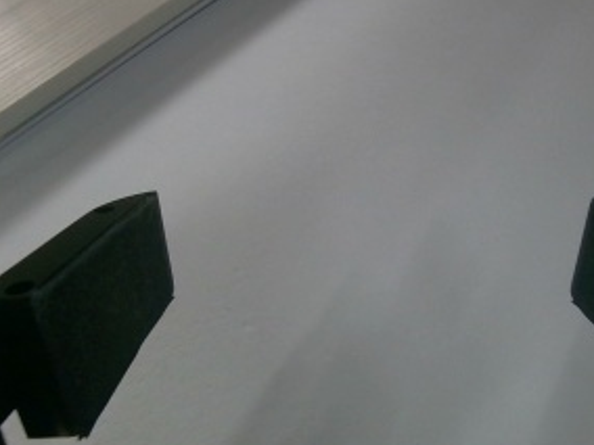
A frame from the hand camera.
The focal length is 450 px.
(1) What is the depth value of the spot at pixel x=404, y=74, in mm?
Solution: 208 mm.
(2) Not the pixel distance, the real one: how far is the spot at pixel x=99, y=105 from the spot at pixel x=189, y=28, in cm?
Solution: 6.5 cm.
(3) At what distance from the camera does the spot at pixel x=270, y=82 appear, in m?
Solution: 0.216 m.
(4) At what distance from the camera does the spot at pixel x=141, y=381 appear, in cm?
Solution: 14.5 cm.
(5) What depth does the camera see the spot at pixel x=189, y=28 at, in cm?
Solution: 24.6 cm.
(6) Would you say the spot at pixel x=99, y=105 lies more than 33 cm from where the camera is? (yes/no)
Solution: No.
